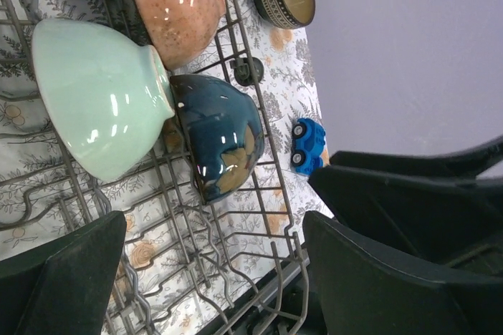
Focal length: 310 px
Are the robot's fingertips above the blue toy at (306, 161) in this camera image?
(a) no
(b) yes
(a) no
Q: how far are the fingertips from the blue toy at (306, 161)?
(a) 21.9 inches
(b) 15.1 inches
(b) 15.1 inches
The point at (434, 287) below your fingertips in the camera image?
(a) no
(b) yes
(b) yes
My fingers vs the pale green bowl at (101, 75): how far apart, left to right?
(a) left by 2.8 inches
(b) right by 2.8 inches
(a) left by 2.8 inches
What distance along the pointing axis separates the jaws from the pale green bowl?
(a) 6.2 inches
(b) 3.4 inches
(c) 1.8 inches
(b) 3.4 inches
